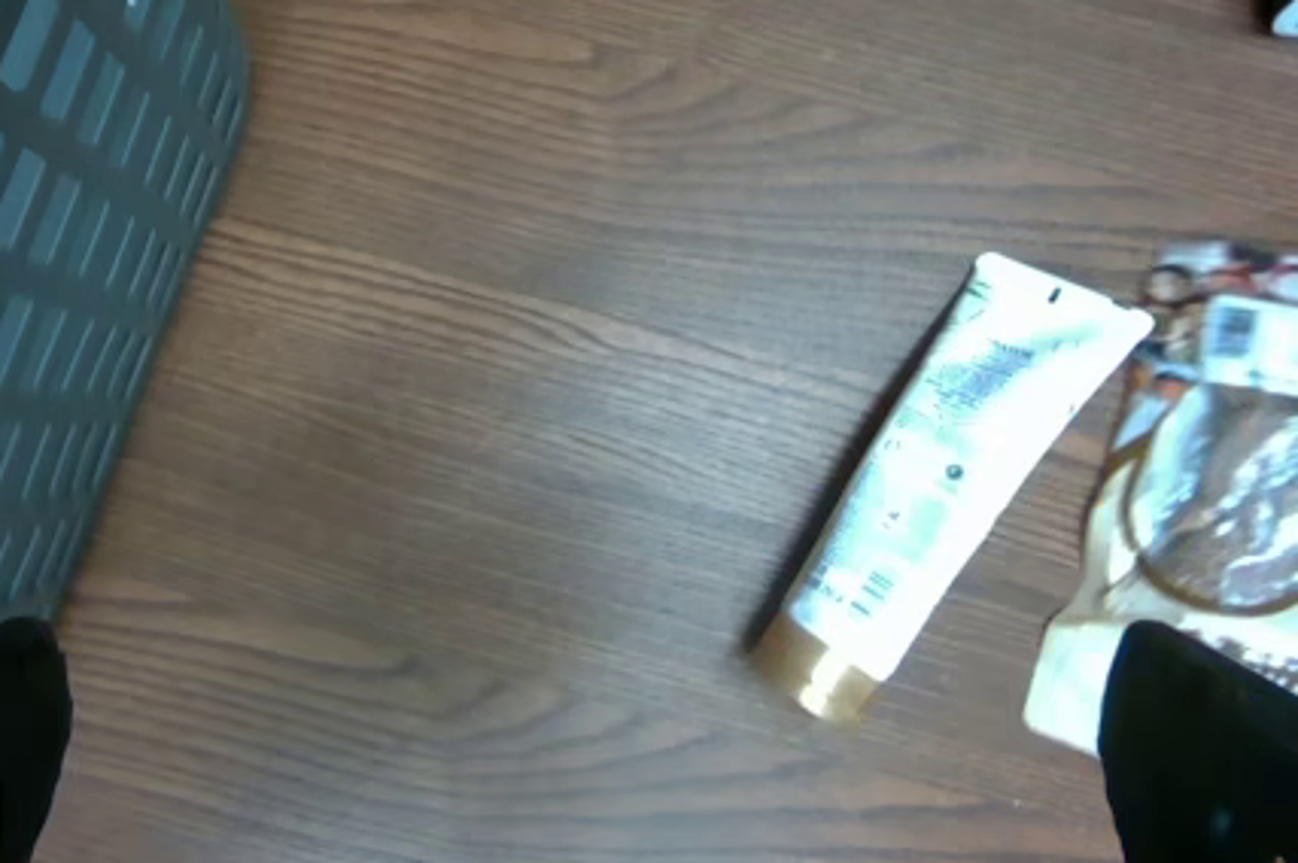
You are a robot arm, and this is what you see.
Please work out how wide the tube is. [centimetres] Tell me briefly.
The tube measures 5.5 centimetres across.
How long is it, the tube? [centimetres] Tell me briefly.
In real life, the tube is about 21.2 centimetres long.
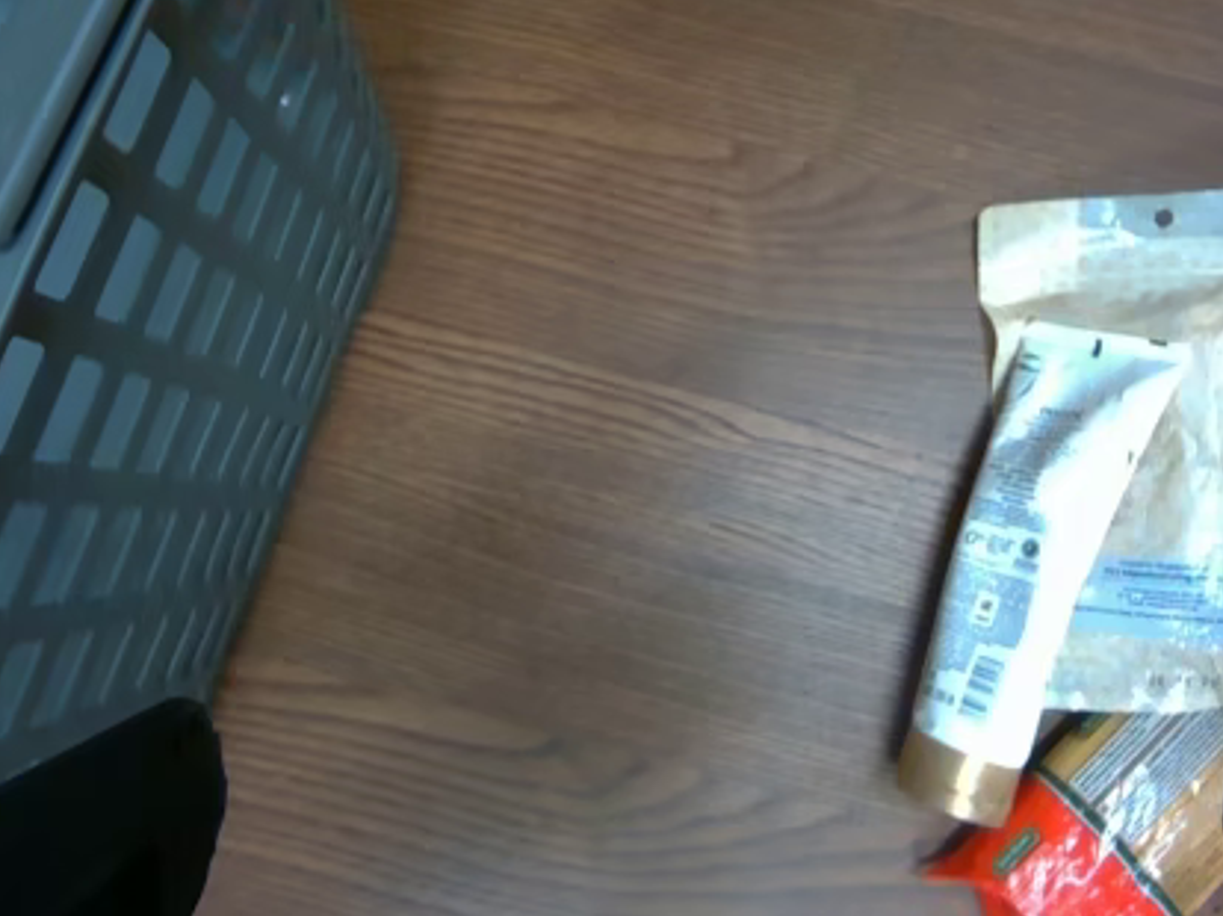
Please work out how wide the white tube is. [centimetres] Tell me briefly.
The white tube measures 5.2 centimetres across.
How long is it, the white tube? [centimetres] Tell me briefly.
In real life, the white tube is about 21.2 centimetres long.
